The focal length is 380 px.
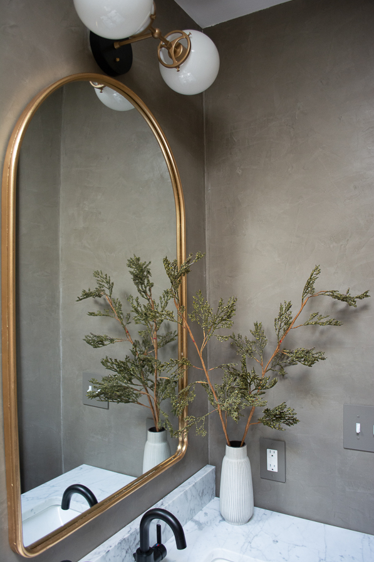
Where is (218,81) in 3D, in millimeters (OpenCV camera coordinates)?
(115, -715, 1380)

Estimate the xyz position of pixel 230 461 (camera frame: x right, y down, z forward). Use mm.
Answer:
(126, 529, 1123)

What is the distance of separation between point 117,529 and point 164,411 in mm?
296

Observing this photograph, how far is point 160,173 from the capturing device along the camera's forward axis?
1.15m

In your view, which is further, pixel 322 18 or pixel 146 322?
pixel 322 18

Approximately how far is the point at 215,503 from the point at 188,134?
1.23 m

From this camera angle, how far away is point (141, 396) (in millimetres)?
1000

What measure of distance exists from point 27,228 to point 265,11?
3.74 feet

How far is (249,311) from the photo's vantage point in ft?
4.20

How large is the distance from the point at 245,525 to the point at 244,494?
4.0 inches

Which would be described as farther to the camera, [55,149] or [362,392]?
[362,392]

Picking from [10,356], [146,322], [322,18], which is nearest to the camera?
[10,356]

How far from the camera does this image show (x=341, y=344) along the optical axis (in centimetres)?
114

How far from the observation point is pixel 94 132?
0.90 metres

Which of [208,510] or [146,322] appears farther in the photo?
[208,510]

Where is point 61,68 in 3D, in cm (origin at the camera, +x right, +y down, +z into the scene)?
(-27, -45, 82)

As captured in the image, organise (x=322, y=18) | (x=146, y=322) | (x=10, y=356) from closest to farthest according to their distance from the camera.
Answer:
(x=10, y=356)
(x=146, y=322)
(x=322, y=18)

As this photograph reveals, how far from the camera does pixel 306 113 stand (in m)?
1.22

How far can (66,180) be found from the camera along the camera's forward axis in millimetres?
805

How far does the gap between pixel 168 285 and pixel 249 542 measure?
741 mm

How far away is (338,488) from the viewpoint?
113 centimetres

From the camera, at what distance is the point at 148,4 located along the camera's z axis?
76 centimetres

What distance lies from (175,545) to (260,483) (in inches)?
13.8
